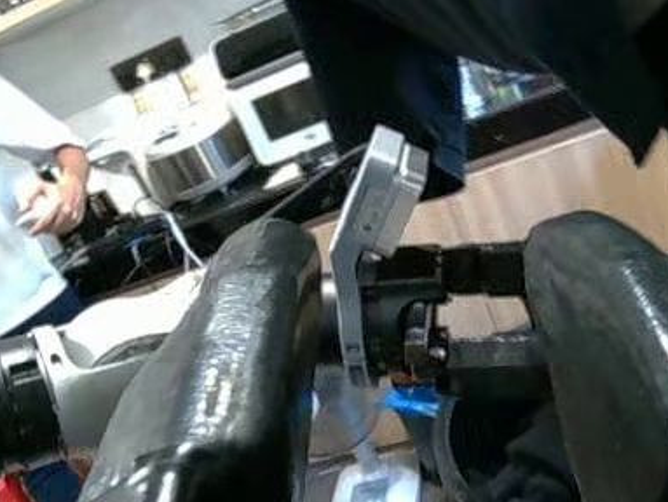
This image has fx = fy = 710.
Prompt: Say the depth of the spot at pixel [286, 239].
Response: Estimated at 3.4 inches.

Prompt: ok so the spot at pixel [334, 91] and the spot at pixel [552, 321], which one is further away from the camera in this shot
Response: The spot at pixel [334, 91] sits farther back.

Prompt: What distance is the spot at pixel [365, 236] from the camera at?
Response: It's about 10.6 inches away.

Prompt: Give me the range from the camera to the spot at pixel [510, 485].
Response: I'd say 11.9 inches.

Prompt: depth of the spot at pixel [520, 201]
Response: 42.9 inches.

Prompt: Range to the spot at pixel [546, 63]?
Response: The spot at pixel [546, 63] sits about 11.6 inches away.

